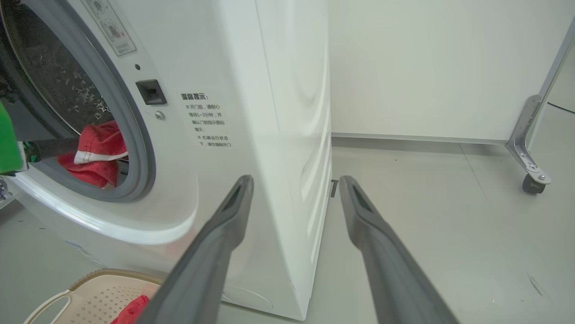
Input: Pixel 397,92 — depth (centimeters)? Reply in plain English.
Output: The camera is separated from pixel 397,92 by 69.9 centimeters.
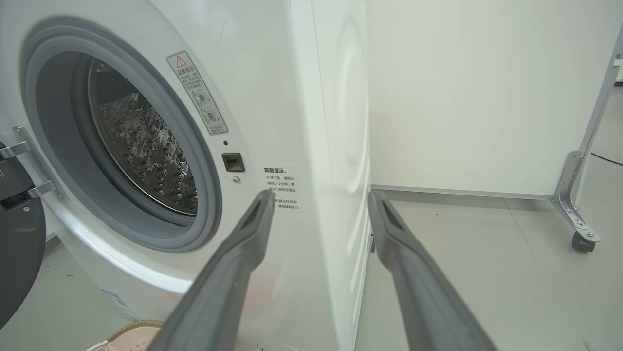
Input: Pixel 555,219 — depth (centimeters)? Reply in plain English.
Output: The camera is separated from pixel 555,219 by 74.1 centimeters.
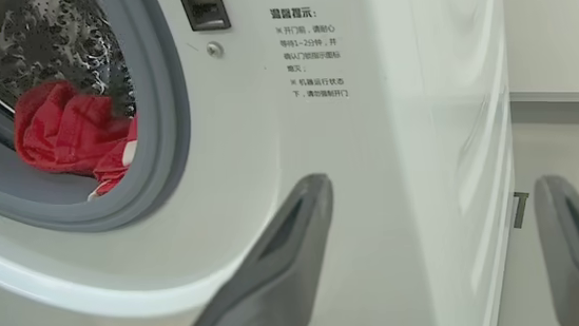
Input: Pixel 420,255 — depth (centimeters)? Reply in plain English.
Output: The camera is separated from pixel 420,255 by 29.7 centimeters.
